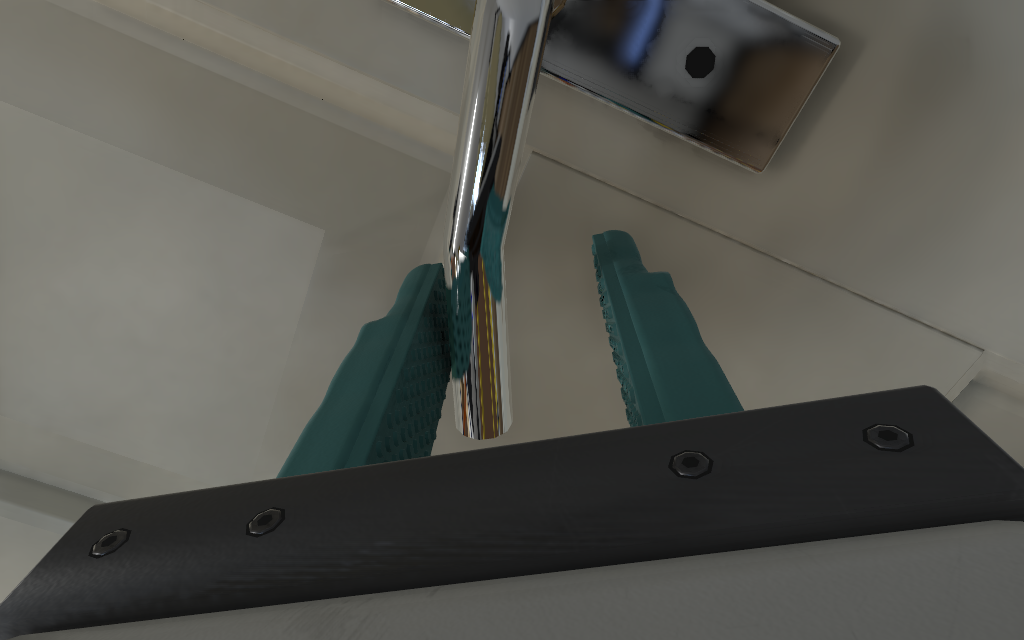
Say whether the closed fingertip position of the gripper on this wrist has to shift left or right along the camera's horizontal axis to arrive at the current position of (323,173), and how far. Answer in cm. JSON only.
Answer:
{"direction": "left", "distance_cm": 6.8}

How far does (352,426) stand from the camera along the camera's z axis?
108 mm

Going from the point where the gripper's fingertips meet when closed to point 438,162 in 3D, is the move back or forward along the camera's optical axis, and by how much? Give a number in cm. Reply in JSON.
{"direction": "forward", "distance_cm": 2.2}

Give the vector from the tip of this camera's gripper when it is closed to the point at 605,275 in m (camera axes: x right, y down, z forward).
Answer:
(0.019, 0.000, -0.037)

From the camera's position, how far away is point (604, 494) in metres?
0.066

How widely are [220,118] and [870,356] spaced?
24.2cm

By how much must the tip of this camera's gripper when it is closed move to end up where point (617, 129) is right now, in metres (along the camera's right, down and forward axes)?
(0.029, -0.049, 0.004)

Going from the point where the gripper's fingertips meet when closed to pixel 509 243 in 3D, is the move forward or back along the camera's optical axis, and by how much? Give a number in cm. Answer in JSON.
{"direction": "forward", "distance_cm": 2.2}

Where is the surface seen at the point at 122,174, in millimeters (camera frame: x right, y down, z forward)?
(-132, -49, 205)

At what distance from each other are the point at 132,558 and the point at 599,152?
0.534 ft

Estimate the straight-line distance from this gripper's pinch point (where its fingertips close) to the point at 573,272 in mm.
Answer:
32

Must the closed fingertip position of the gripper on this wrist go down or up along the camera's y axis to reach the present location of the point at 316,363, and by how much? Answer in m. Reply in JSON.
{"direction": "down", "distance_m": 0.028}

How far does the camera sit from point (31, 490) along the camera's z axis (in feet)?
0.902

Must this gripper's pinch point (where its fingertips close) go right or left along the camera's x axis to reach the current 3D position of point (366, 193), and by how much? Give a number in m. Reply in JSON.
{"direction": "left", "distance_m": 0.054}

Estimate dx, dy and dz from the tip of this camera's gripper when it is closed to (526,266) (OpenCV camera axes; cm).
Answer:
(0.1, -0.8, 2.5)

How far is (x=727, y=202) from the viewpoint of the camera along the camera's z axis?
19.8 centimetres

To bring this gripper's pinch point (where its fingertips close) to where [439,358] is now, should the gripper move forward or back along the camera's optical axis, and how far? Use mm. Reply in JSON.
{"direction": "back", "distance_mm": 26}

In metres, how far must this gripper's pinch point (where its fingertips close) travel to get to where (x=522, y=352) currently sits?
0.046

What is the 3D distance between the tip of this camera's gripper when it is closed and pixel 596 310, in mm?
42

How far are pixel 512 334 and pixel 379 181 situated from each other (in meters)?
0.071
